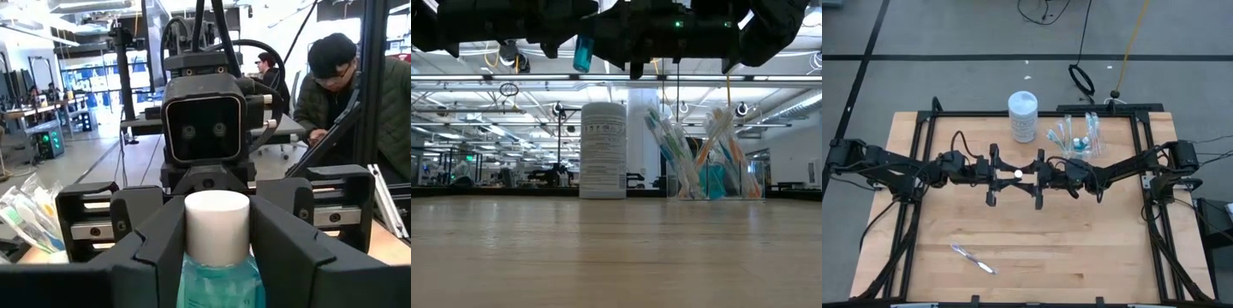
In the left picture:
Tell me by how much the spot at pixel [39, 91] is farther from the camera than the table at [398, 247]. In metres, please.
approximately 4.18m

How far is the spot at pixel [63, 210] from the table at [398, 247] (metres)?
approximately 0.55m

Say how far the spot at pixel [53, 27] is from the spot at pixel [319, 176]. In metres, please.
approximately 6.05m

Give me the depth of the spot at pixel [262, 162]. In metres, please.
approximately 3.48m

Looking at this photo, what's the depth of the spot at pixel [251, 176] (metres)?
approximately 0.18m

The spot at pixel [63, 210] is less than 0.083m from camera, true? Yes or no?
no

